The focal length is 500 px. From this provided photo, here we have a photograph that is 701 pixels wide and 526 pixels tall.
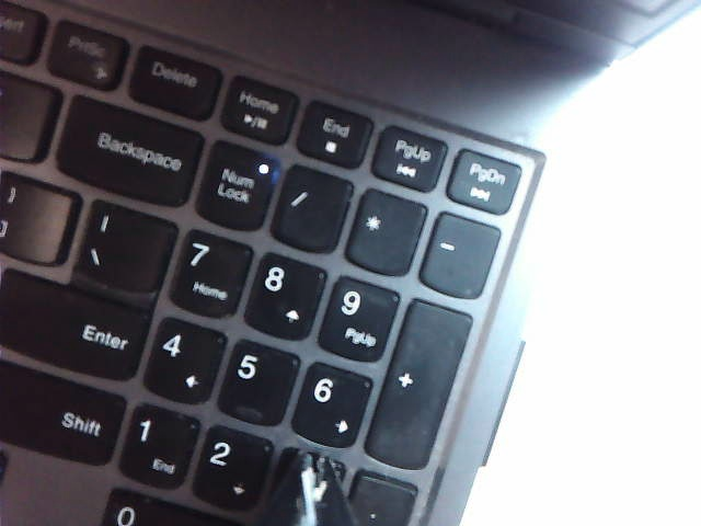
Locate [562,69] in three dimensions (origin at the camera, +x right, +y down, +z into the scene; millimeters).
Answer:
(41, -38, 100)

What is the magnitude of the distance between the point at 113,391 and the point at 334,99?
2.90 inches

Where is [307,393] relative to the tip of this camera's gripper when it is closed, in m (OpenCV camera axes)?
(-0.001, -0.010, 0.006)

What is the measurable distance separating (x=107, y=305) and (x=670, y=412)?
0.431ft

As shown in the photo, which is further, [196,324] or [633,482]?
[633,482]

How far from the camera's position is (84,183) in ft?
0.32

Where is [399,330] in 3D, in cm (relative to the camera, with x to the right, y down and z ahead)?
(0.9, 1.4, 10.2)

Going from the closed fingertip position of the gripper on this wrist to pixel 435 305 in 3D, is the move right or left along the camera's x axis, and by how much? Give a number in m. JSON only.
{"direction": "right", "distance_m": 0.025}

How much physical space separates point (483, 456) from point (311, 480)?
0.04 m

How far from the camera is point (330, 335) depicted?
0.10 m

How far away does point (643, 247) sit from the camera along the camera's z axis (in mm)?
120

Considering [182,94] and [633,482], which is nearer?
[182,94]

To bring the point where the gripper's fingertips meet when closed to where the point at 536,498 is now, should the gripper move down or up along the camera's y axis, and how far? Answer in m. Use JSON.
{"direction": "down", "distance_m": 0.021}

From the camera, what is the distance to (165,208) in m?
0.10

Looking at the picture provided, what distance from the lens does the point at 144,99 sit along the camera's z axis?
0.10m

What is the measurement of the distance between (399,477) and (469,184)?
6.2 cm

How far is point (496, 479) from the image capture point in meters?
0.12

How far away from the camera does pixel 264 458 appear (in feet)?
0.34

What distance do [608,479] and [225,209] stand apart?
4.38 inches

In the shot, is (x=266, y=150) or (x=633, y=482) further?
(x=633, y=482)

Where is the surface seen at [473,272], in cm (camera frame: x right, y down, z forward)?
(2.4, 0.2, 10.1)

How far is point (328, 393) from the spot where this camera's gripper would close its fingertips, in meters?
0.01

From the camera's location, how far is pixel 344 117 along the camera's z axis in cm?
9.9

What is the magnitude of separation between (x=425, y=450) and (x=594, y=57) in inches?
3.39

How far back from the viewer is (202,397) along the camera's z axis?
3.98 inches
